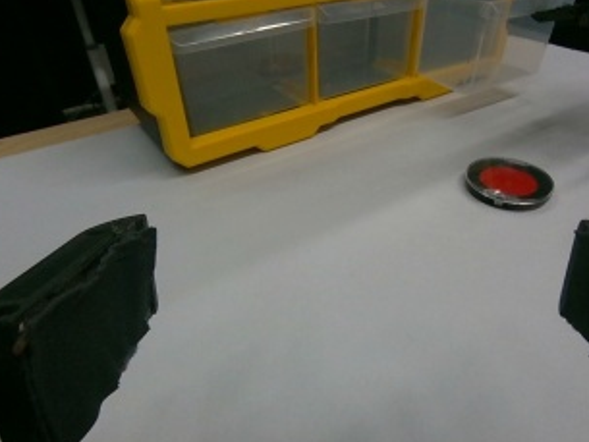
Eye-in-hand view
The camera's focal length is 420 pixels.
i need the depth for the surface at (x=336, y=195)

Relative to the camera, the surface at (x=336, y=195) sits at a depth of 306 mm.

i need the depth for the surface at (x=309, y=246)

Relative to the camera, the surface at (x=309, y=246) sits at a depth of 264 mm.

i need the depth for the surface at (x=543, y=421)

Relative to the camera, the surface at (x=543, y=421) sits at a depth of 168 mm.

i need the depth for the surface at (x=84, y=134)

Relative to the camera, the surface at (x=84, y=134) sits at a depth of 406 mm.

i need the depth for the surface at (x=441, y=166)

Relative to the camera, the surface at (x=441, y=166) sits at a depth of 331 mm.

